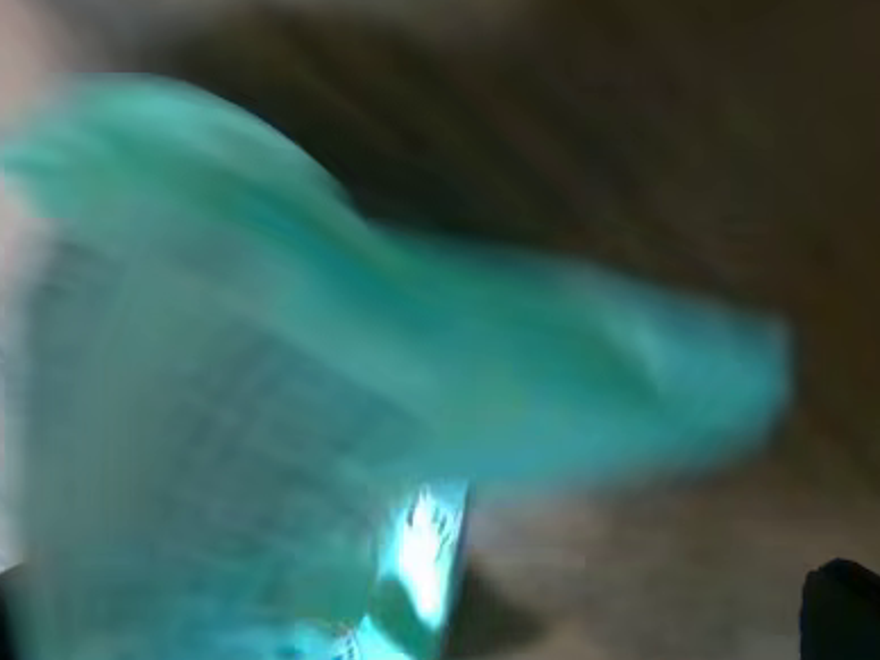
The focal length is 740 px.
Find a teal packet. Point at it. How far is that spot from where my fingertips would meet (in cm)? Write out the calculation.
Where the fingertips would meet: pixel (437, 598), depth ≈ 9.5 cm
Teal packet: pixel (300, 368), depth ≈ 10.1 cm
Ahead = object depth − fingertip depth = 10.1 − 9.5 = 0.6 cm
Right of the fingertips ≈ -1.9 cm
Down from the fingertips ≈ -2.9 cm
Distance = √(ahead² + right² + down²) = √(0.6² + (-1.9)² + (-2.9)²) = 3.5 cm
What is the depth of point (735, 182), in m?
0.096
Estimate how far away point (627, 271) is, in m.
0.100
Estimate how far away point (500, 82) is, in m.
0.091
